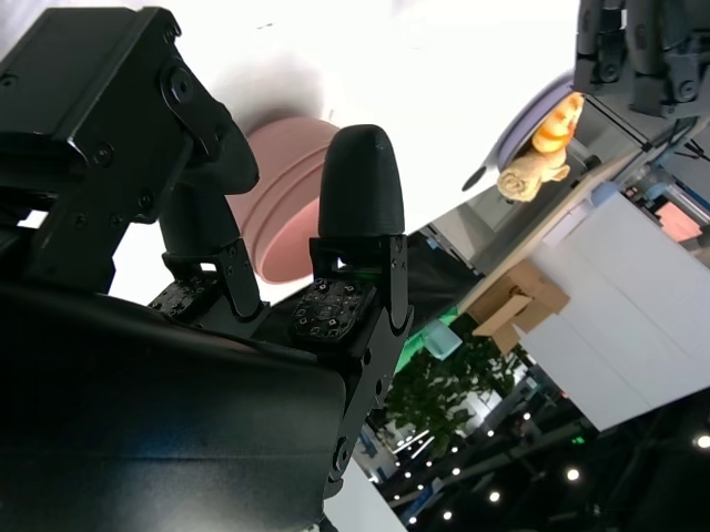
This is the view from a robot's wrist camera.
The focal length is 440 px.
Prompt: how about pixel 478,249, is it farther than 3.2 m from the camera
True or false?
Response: false

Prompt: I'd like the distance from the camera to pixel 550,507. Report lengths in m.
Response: 3.40 m

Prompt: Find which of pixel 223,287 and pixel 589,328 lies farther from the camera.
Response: pixel 589,328

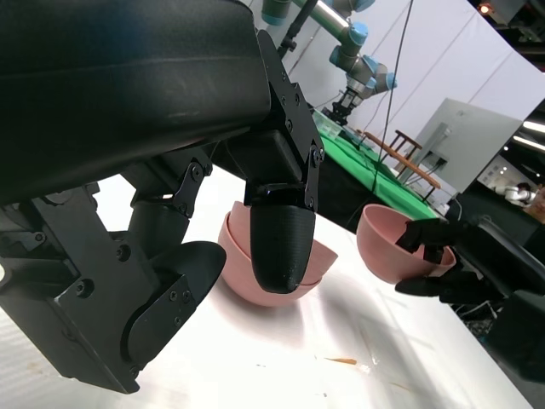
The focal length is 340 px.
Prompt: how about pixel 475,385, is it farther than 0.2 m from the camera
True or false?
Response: true

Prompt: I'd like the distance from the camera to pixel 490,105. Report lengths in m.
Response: 2.33 m

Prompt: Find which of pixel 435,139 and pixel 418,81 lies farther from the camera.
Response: pixel 418,81

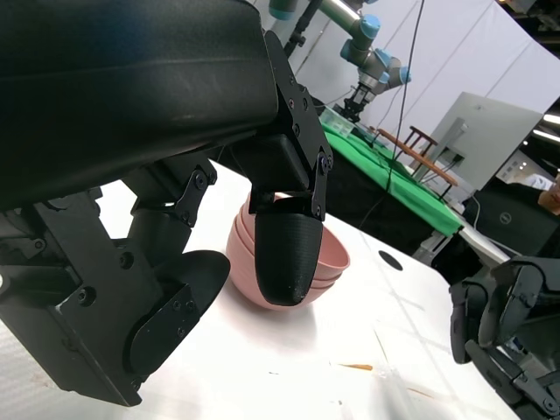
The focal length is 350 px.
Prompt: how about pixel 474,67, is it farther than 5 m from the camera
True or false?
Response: false

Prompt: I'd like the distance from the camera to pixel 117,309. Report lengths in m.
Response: 0.09 m

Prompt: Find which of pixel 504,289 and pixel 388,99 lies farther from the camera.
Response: pixel 388,99

